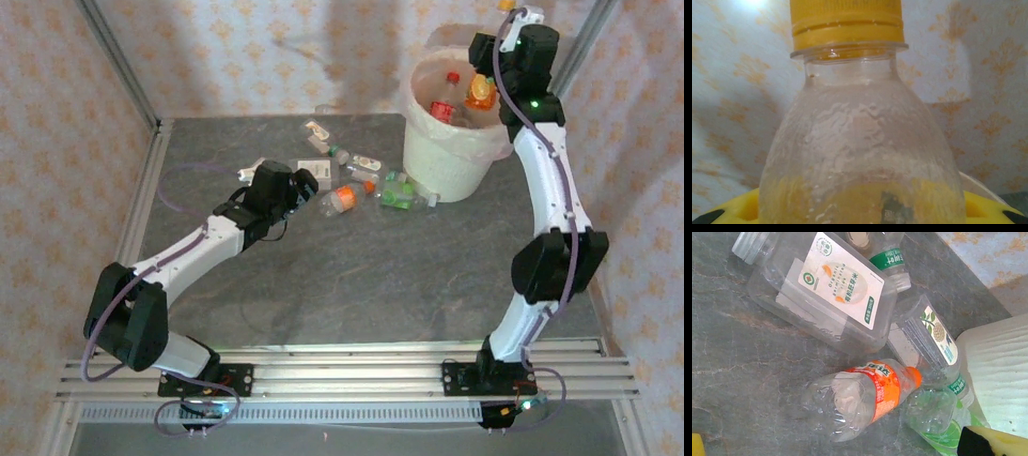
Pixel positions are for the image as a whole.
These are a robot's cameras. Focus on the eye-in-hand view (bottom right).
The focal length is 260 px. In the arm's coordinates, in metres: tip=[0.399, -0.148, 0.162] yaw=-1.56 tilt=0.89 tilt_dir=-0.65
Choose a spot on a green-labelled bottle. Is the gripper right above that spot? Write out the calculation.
Green-labelled bottle: at (941, 425)
Where the gripper would land: (722, 418)
Offset right in the image ~ 0.221 m
Offset up in the image ~ -0.016 m
Image right, in the arm's axes = (cos(yaw), sin(yaw)) = (cos(-1.56), sin(-1.56)) = (0.011, -1.000)
Image up, in the arm's axes = (-sin(yaw), cos(yaw)) = (1.000, 0.011)
Move = offset right * image right + offset up * image up = 0.221 * (0.011, -1.000) + (-0.016) * (1.000, 0.011) = (-0.014, -0.221) m
Target = tip + move = (0.399, -0.148) + (-0.014, -0.221) = (0.385, -0.369) m
Length of the move = sqrt((-0.014)**2 + (-0.221)**2) = 0.221 m
Lined up (within 0.02 m)? 0.221 >= 0.02, so no
